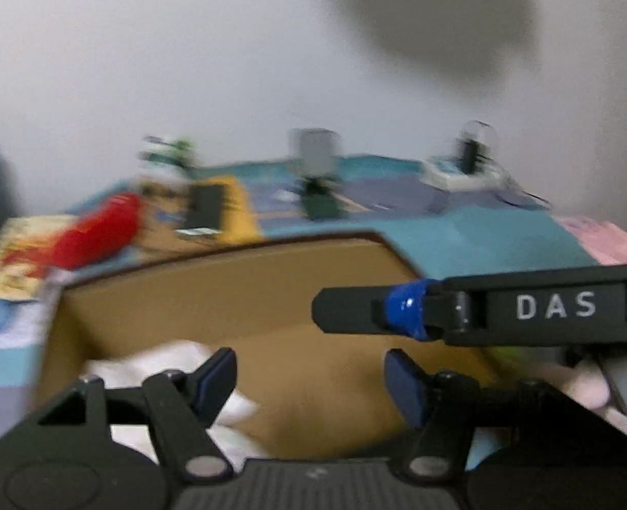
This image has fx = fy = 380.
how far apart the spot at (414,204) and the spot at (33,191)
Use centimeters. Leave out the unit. 71.5
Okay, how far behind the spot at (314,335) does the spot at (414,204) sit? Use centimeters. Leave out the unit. 25.7
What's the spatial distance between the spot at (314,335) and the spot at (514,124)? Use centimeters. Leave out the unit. 70.6
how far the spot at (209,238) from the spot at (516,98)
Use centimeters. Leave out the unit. 71.3
